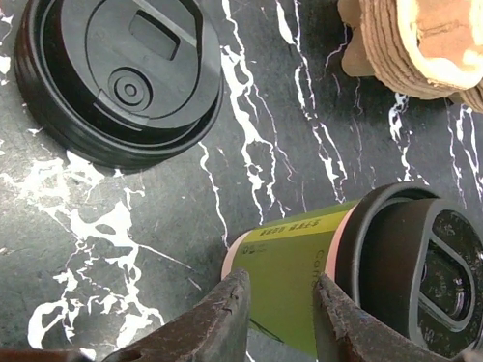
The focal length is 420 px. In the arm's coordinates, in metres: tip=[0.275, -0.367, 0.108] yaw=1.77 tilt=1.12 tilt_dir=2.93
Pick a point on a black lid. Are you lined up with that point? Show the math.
Black lid: at (118, 70)
Spot straight below the gripper: (169, 277)
Offset right in the image: about -0.043 m
Offset up in the image: about 0.085 m
Image right, in the arm's axes = (cos(yaw), sin(yaw)) = (cos(1.77), sin(1.77)) = (-0.198, 0.980)
Image up, in the arm's axes = (-sin(yaw), cos(yaw)) = (-0.980, -0.198)
Move = offset right * image right + offset up * image up = -0.043 * (-0.198, 0.980) + 0.085 * (-0.980, -0.198) = (-0.075, -0.059) m
New position = tip + move = (0.275, -0.367) + (-0.075, -0.059) = (0.200, -0.426) m
Distance to move = sqrt((-0.075)^2 + (-0.059)^2) = 0.095 m
Lined up (within 0.02 m)? 0.095 >= 0.02, so no
